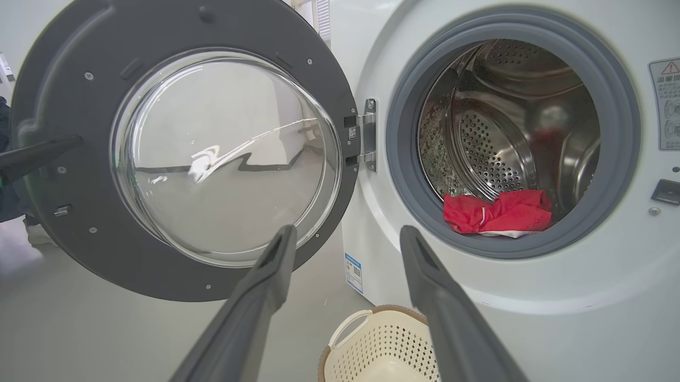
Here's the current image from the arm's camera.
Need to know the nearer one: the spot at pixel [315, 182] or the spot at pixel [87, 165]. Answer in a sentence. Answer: It's the spot at pixel [87, 165].
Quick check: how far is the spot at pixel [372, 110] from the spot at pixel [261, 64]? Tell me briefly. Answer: Looks like 21.3 centimeters.
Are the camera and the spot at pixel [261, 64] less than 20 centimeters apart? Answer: no
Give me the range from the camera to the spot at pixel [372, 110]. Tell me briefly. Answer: Depth: 49.1 centimeters.
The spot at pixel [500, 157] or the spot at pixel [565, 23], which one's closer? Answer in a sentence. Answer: That's the spot at pixel [565, 23].
